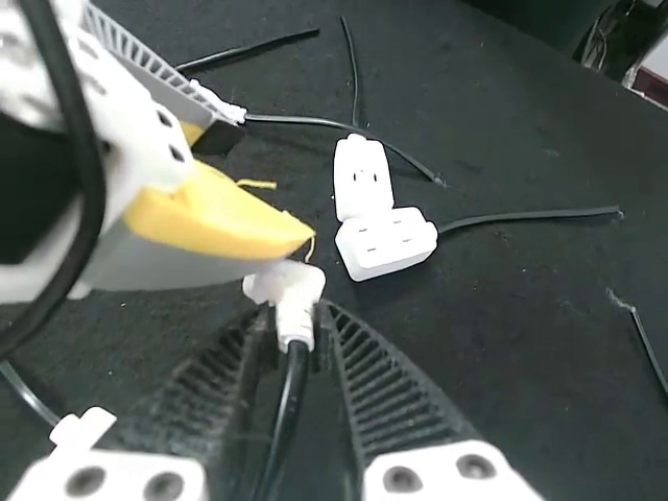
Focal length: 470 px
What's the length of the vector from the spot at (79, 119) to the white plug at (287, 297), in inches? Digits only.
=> 2.8
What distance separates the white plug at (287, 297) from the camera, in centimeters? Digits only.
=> 13.1
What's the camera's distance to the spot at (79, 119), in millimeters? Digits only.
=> 74
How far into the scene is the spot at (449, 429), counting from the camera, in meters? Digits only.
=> 0.083
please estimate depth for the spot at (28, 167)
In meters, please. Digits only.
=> 0.077
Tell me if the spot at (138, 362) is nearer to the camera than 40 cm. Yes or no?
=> Yes.
